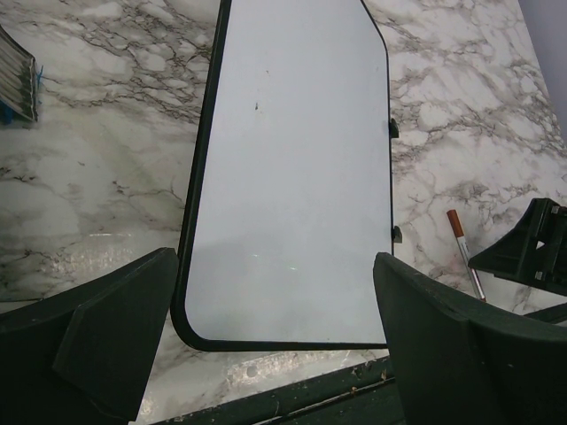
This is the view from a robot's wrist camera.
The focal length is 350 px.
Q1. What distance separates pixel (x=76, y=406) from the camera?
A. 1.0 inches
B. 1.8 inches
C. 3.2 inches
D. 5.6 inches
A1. C

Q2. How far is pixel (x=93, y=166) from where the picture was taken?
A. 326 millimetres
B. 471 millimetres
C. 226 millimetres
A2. A

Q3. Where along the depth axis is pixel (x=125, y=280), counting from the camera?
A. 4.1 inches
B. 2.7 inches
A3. A

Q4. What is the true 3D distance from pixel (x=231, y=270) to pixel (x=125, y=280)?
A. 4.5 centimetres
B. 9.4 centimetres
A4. B

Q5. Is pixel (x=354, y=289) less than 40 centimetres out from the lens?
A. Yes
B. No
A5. A

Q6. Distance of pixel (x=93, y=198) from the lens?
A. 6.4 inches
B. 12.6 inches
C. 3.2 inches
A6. B

